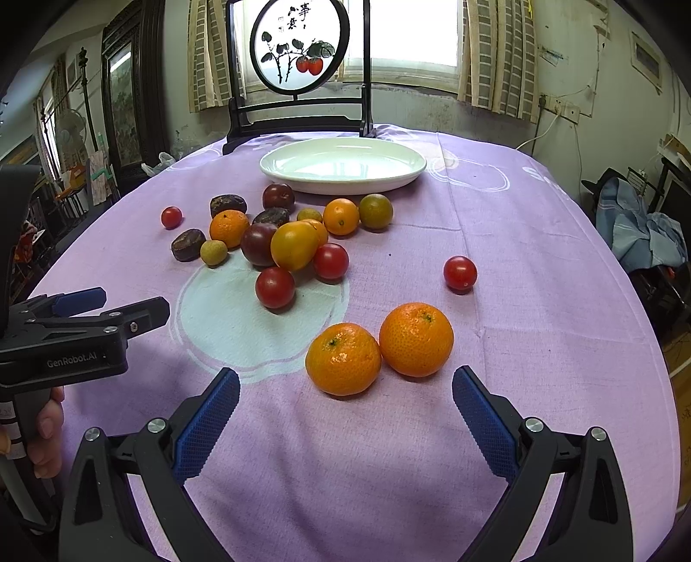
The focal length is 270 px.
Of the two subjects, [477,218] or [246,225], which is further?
[477,218]

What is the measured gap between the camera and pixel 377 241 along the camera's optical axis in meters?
0.262

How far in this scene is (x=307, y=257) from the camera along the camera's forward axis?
0.201 m

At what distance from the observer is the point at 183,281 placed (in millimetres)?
225

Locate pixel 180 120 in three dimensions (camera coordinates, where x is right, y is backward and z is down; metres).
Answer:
(-1.029, -1.139, -1.073)

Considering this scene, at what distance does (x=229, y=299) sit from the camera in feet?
0.684

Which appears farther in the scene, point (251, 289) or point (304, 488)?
point (251, 289)

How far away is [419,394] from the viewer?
15.0 centimetres

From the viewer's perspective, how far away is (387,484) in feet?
0.369

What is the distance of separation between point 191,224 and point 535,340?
1.305 feet

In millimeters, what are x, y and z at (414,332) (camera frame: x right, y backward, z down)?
(37, -143, 21)

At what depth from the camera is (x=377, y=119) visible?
1008 mm

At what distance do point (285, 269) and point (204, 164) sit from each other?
1.542ft

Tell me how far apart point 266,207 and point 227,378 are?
23.9cm

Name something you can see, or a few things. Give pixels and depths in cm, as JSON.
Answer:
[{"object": "white plate", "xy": [343, 167], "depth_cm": 39.8}, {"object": "purple cloth", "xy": [518, 260], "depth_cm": 23.5}]

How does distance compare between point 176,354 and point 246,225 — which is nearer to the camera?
point 176,354

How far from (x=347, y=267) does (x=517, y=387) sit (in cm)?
15.9

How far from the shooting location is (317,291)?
21.4 cm
